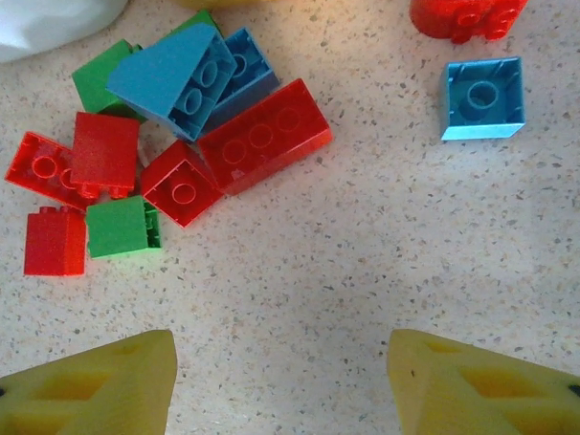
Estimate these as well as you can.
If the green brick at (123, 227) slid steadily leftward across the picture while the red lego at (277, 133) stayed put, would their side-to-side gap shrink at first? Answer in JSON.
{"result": "no"}
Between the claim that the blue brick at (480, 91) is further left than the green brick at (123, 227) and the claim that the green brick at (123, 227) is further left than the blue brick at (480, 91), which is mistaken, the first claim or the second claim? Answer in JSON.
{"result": "the first claim"}
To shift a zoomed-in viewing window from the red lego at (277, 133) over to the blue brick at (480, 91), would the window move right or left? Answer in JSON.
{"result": "right"}
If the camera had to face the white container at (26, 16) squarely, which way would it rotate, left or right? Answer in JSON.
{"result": "left"}
